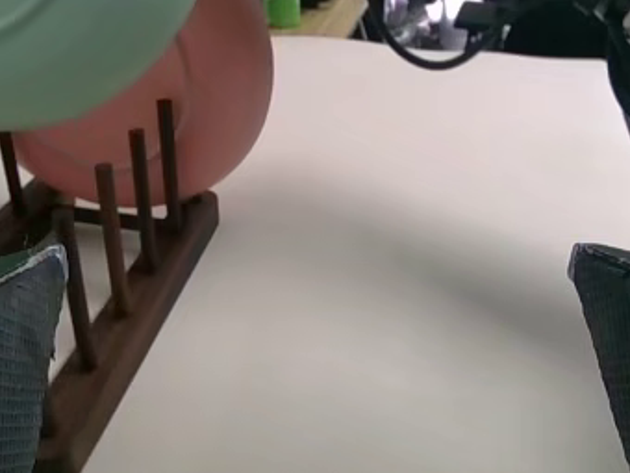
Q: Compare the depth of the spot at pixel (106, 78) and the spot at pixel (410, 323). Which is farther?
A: the spot at pixel (410, 323)
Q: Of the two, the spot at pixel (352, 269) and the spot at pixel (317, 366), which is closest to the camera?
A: the spot at pixel (317, 366)
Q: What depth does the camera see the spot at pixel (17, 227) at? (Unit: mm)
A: 386 millimetres
